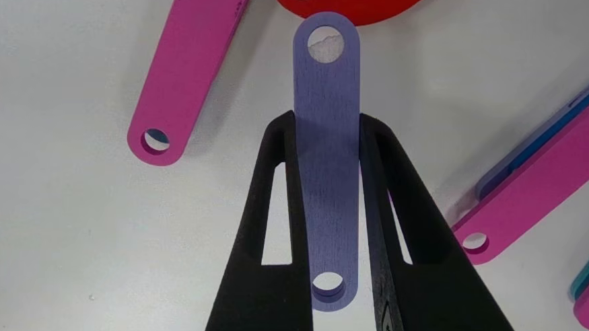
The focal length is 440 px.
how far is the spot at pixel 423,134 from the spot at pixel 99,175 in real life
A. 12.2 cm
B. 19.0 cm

A.

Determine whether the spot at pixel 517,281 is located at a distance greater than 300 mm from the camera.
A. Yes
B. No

B.

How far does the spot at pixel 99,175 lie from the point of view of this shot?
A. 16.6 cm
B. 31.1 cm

A.

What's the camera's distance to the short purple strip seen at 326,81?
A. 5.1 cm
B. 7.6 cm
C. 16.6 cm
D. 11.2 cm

D.

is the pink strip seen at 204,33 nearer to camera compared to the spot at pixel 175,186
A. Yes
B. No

A.

